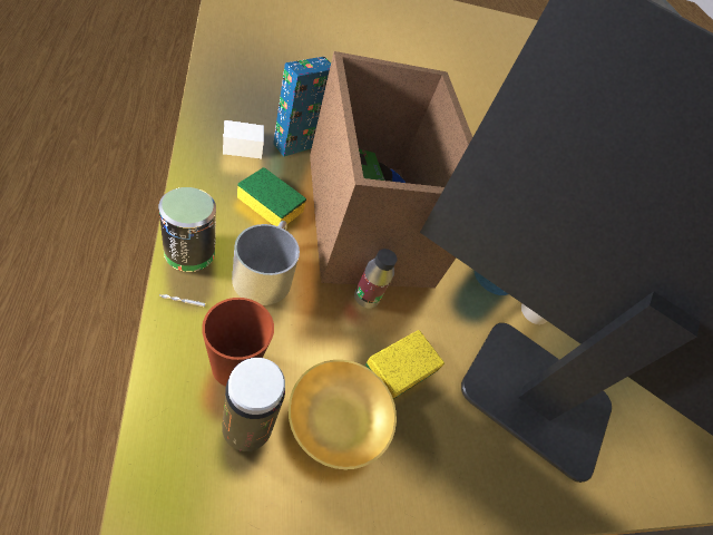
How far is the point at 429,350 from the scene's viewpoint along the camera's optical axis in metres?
0.70

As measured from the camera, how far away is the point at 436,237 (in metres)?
0.65

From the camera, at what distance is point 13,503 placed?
43.79 inches

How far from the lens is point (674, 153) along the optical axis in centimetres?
42.9

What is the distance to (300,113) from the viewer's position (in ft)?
2.75

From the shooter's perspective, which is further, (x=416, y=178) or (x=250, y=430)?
(x=416, y=178)

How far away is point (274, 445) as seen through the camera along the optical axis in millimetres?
591

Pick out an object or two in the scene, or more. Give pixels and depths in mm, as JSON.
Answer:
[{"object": "sponge", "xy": [406, 363], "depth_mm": 678}, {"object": "box", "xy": [300, 104], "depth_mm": 822}, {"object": "block", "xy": [243, 139], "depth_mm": 845}, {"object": "cup", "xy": [235, 334], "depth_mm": 625}]

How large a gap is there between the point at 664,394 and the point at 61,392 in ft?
4.54

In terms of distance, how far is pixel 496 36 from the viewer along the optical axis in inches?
57.99

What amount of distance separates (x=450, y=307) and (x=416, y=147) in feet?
1.03

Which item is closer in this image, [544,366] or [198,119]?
[544,366]

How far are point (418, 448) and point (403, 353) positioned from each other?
0.13 m

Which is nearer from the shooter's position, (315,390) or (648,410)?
(315,390)

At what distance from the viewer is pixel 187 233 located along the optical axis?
631 millimetres

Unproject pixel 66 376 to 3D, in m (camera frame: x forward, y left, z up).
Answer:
(1.305, 0.805, -0.301)

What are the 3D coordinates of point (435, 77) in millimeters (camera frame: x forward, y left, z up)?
(800, -134, 323)

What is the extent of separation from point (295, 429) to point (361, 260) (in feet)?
0.87
